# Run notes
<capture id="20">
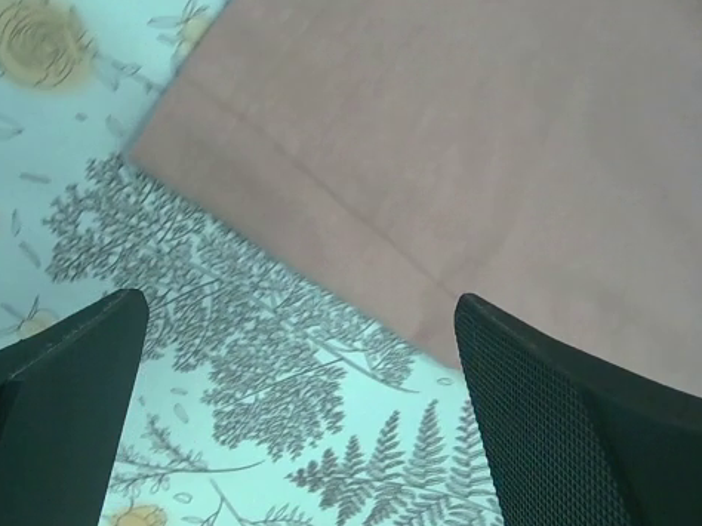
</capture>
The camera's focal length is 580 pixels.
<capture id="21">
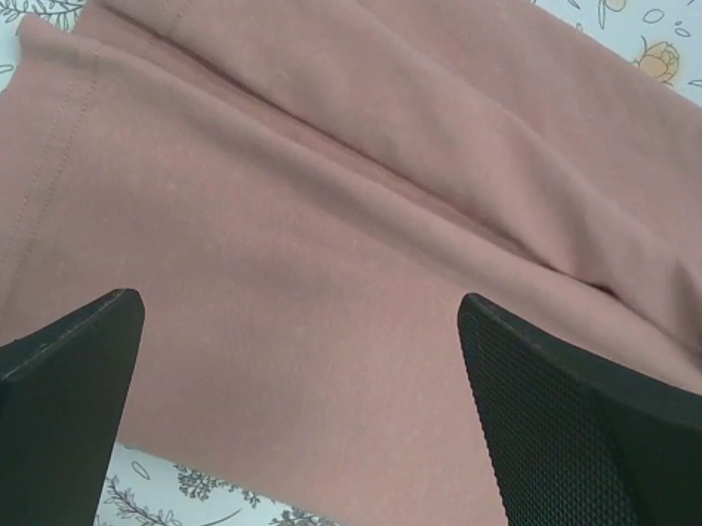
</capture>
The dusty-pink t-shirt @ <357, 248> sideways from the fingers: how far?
Right: 23 mm.
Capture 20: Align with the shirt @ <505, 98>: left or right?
Right.
